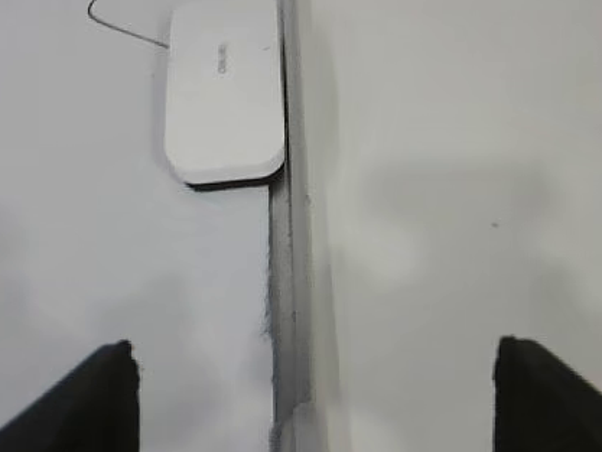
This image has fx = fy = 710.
Quick one: how much further out is point [266, 176] than point [263, 334]? Measure in cm. No need to be exact.
Answer:
~5 centimeters
Quick one: how much further out is point [598, 23] than point [467, 445]? Measure in cm. No need to be exact.
Answer:
~14 centimeters
Quick one: how much further out is point [75, 179] than point [251, 374]? Measure in cm. No need to be exact.
Answer:
~7 centimeters
Give me the depth of point [511, 192]. Measure in cm. No need to be exact.
Answer:
~39 centimeters
